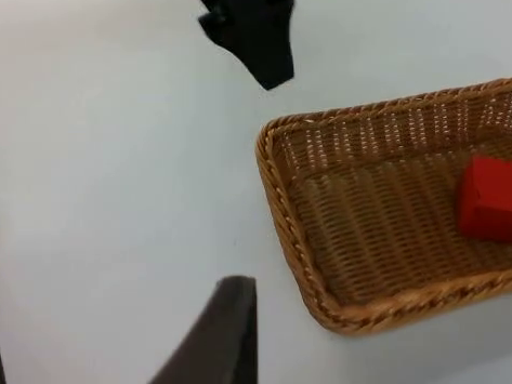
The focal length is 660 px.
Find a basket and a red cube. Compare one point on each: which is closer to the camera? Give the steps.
Basket: pixel (440, 189), depth: about 60.3 cm
Red cube: pixel (496, 197), depth: about 53.7 cm
Comparison: 53.7 < 60.3
Answer: red cube
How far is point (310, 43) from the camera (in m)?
0.71
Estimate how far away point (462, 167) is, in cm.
62.1
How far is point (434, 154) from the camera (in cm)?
62.7
